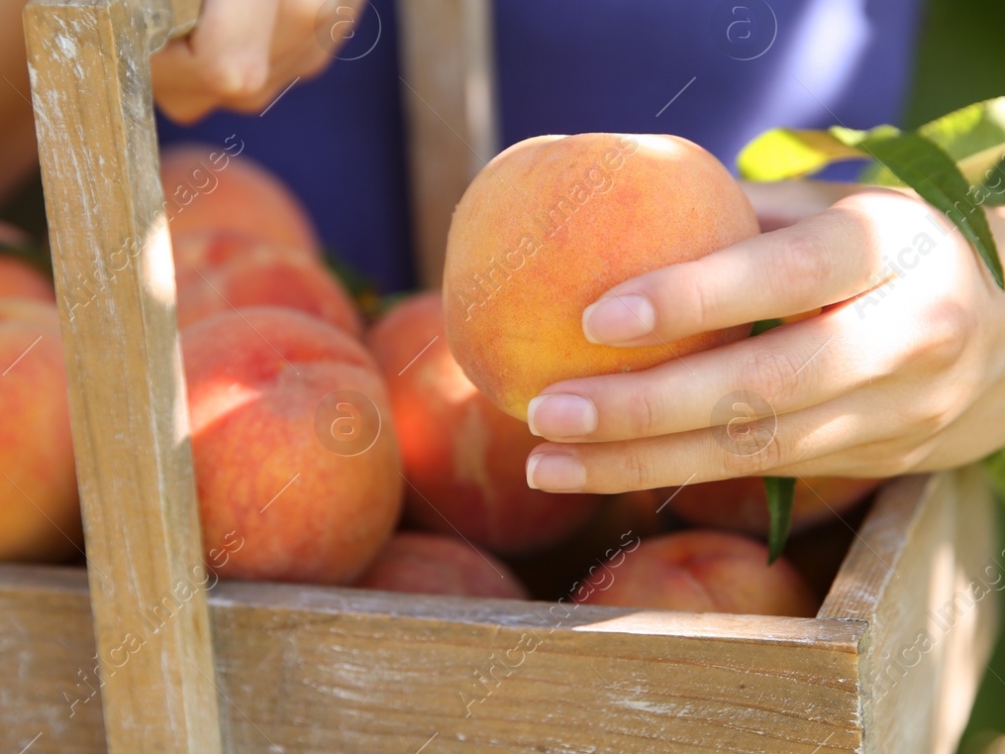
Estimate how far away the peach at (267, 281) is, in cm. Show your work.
Edges: (177, 306), (360, 318)
True size ≈ 4.3 cm
Size in pixels = √((360 - 177)² + (318 - 306)²) = 183 px
Focal length ≈ 4860 px
Depth = focal length × true size / size in pixels = 4860 × 4.3 / 183 = 114.2 cm
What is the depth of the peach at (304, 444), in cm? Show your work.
Edges: (291, 310), (291, 582)
True size ≈ 5.9 cm
Size in pixels = 582 - 310 = 272 px
Depth = focal length × true size / size in pixels = 4860 × 5.9 / 272 = 105.4 cm
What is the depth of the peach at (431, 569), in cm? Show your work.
Edges: (356, 583), (527, 595)
True size ≈ 3.8 cm
Size in pixels = √((527 - 356)² + (595 - 583)²) = 171 px
Depth = focal length × true size / size in pixels = 4860 × 3.8 / 171 = 108.0 cm
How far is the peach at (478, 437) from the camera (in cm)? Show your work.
Edges: (382, 315), (555, 541)
True size ≈ 6.4 cm
Size in pixels = √((555 - 382)² + (541 - 315)²) = 285 px
Depth = focal length × true size / size in pixels = 4860 × 6.4 / 285 = 109.1 cm
